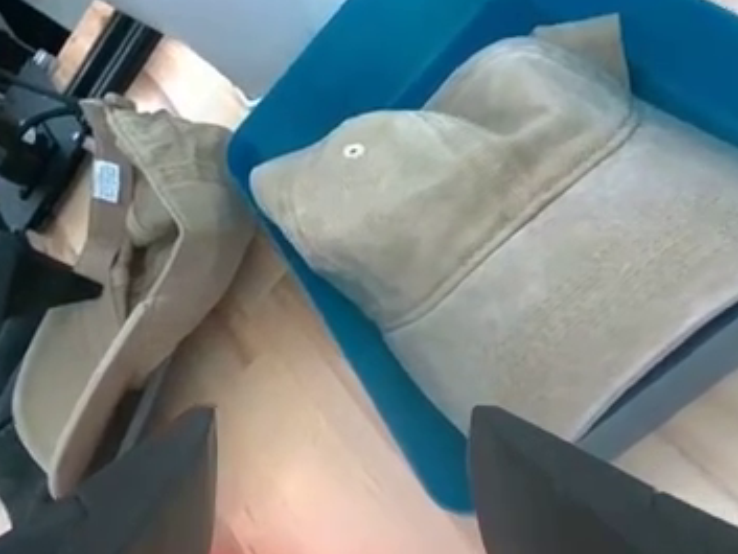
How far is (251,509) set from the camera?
37.2 cm

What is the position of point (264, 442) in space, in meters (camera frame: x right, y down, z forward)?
(-0.061, 0.096, 0.383)

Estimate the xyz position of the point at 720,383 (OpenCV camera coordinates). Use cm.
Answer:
(13.1, 4.1, 27.0)

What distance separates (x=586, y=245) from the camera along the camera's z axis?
0.238 metres

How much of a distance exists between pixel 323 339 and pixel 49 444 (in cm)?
20.4

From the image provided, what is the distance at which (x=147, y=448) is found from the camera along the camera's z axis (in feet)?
0.269

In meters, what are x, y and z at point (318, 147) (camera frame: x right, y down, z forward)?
(-0.023, -0.058, 0.308)

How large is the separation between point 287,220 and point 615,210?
13.2cm

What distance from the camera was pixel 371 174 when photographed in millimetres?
269

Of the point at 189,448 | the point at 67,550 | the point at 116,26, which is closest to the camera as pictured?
the point at 67,550

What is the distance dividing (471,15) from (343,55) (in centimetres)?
7.6

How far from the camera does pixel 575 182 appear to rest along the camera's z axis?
0.248 meters

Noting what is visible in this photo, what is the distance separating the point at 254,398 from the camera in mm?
399

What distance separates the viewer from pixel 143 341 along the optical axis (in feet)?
1.178

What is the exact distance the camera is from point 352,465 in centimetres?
34.6

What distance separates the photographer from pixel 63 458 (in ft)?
1.172

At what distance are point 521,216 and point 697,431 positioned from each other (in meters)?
0.109

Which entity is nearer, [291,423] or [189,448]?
[189,448]

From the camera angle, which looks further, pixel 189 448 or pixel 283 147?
pixel 283 147

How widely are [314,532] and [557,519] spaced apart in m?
0.287

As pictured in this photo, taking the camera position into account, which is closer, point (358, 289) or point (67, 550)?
point (67, 550)

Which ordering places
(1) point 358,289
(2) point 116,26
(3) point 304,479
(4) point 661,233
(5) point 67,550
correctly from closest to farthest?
1. (5) point 67,550
2. (4) point 661,233
3. (1) point 358,289
4. (3) point 304,479
5. (2) point 116,26

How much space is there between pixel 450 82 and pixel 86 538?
0.969ft
